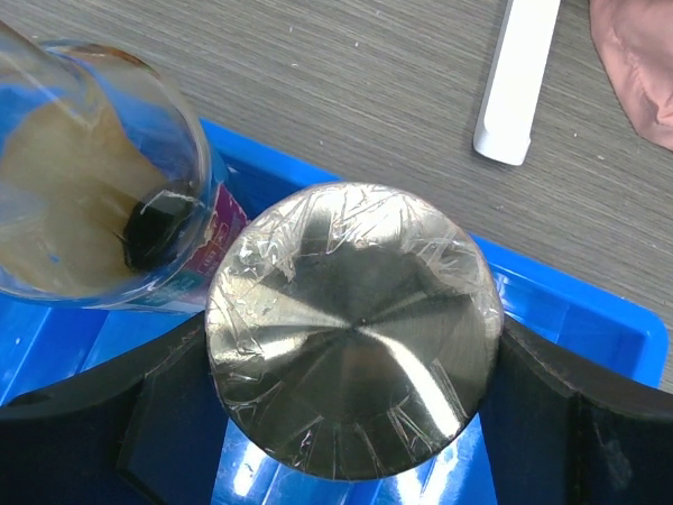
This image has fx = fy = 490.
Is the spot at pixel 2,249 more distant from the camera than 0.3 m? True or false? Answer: false
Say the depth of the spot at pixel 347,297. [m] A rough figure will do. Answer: 0.11 m
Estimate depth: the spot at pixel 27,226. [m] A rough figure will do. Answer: 0.10 m
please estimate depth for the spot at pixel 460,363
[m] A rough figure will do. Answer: 0.11 m
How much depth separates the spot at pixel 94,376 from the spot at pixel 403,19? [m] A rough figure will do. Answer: 0.22 m
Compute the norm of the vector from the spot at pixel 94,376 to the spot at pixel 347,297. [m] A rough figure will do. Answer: 0.05 m
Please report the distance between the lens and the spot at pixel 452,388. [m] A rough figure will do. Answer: 0.11 m
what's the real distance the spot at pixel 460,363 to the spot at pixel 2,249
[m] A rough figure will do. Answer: 0.10 m
